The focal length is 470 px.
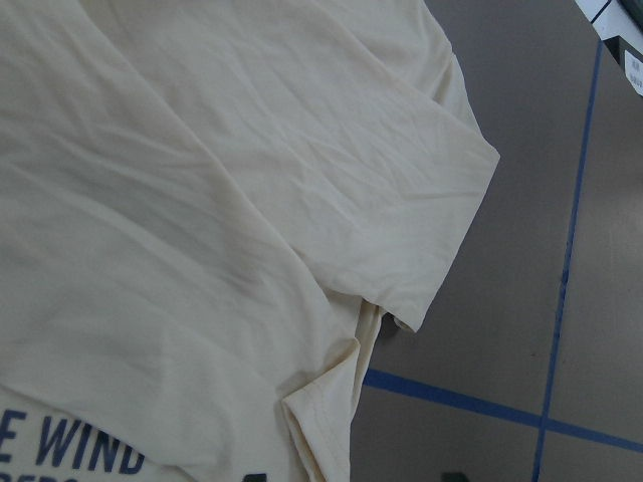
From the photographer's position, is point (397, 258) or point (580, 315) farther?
point (580, 315)

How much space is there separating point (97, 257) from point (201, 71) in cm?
9.4

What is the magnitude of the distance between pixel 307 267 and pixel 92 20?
0.141 m

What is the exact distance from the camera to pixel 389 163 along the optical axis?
0.920ft

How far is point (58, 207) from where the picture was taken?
0.174 meters

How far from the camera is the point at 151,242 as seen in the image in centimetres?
19.4

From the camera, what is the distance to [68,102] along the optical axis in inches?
6.98

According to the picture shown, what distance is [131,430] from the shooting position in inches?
7.31

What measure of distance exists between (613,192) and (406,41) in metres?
0.341

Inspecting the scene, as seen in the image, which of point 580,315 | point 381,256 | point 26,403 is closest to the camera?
point 26,403

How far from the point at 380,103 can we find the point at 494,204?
13.8 centimetres

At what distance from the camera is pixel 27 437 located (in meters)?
0.166

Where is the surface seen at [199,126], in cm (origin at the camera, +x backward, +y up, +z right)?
(-21.0, 5.3, -5.5)

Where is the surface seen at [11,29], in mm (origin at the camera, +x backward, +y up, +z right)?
(-167, 77, -112)

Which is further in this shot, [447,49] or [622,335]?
[622,335]

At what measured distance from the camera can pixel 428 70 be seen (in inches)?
12.25

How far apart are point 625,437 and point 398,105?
1.540 feet

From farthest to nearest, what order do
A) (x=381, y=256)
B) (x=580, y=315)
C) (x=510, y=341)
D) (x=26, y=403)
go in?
(x=580, y=315) > (x=510, y=341) > (x=381, y=256) > (x=26, y=403)

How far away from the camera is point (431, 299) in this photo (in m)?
0.287

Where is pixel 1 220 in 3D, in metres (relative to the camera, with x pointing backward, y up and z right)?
(-0.162, 0.008, -0.111)

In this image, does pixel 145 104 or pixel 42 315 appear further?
pixel 145 104

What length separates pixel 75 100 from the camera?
0.587 feet

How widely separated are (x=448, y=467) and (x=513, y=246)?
0.175 m
